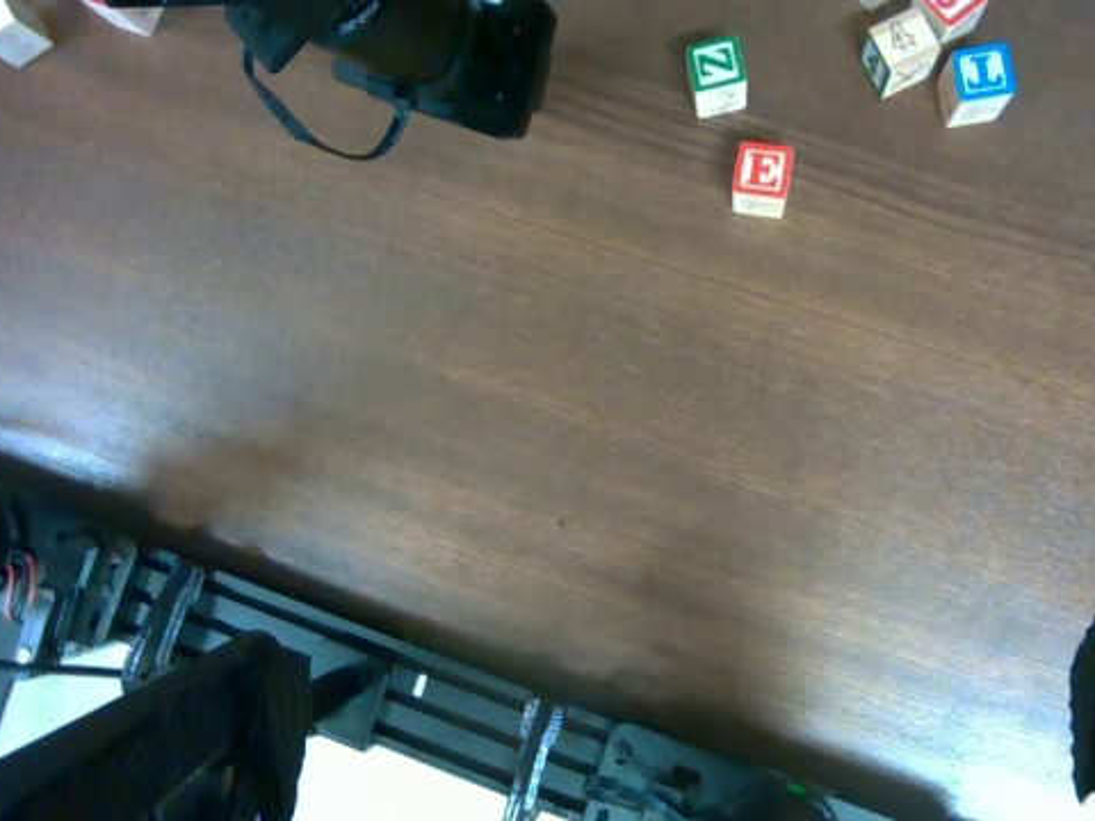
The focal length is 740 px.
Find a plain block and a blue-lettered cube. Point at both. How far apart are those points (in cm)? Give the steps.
Plain block: pixel (899, 53), depth ≈ 41.2 cm
Blue-lettered cube: pixel (975, 83), depth ≈ 40.5 cm
Difference across the image ≈ 4.4 cm
Depth difference = 41.2 − 40.5 = 0.7 cm
Straight-line distance = √(difference across the image² + depth difference²) = √(4.4² + 0.7²) = 4.5 cm
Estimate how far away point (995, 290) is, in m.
0.422
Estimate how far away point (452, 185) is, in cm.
46.4
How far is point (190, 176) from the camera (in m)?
0.484
